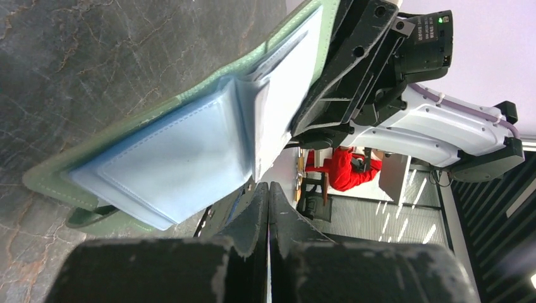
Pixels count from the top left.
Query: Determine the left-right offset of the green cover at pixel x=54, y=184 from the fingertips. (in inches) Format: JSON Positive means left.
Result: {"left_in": 3.1}
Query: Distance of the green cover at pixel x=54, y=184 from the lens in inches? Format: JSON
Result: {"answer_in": 3.9}
